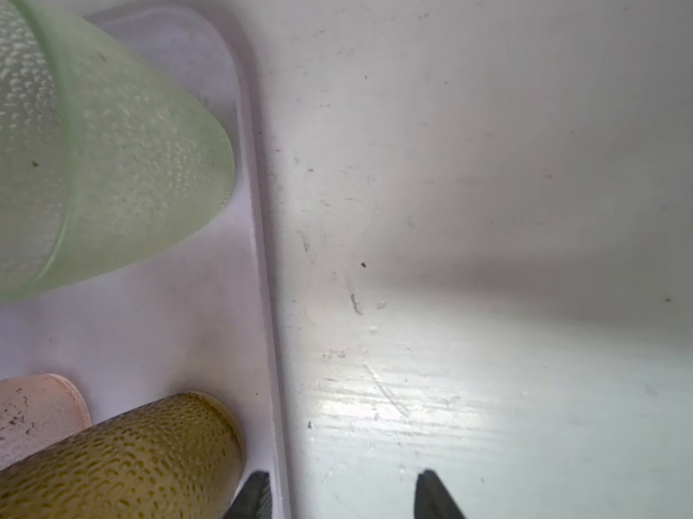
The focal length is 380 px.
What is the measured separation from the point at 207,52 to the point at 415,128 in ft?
0.278

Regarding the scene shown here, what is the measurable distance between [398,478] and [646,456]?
0.291ft

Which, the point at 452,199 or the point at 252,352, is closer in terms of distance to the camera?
the point at 452,199

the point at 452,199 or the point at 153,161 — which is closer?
the point at 153,161

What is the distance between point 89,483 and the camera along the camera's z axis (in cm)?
11.4

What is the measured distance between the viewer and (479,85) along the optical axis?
0.126m

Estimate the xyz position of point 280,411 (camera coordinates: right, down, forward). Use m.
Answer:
(-0.029, 0.062, 0.162)

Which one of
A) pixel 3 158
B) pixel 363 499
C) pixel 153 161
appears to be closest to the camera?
pixel 153 161

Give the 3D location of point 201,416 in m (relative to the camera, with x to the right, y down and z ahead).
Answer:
(-0.063, 0.064, 0.162)

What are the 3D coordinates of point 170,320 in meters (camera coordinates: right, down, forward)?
(-0.082, 0.027, 0.174)

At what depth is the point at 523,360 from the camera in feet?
0.444

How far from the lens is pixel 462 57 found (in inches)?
4.95

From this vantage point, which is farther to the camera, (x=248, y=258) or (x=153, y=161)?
(x=248, y=258)

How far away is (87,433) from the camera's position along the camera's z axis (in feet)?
0.442

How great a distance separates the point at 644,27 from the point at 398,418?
14.5 centimetres

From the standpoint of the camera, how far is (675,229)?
11.7cm

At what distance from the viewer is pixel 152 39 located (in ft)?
0.501

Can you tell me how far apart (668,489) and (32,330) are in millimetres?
296

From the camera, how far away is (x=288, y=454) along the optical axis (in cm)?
17.0

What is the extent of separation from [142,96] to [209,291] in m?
0.083

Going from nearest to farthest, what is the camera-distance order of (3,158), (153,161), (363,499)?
1. (153,161)
2. (3,158)
3. (363,499)

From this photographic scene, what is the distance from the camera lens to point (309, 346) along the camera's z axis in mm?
158

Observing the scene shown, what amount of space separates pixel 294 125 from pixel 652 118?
0.378ft
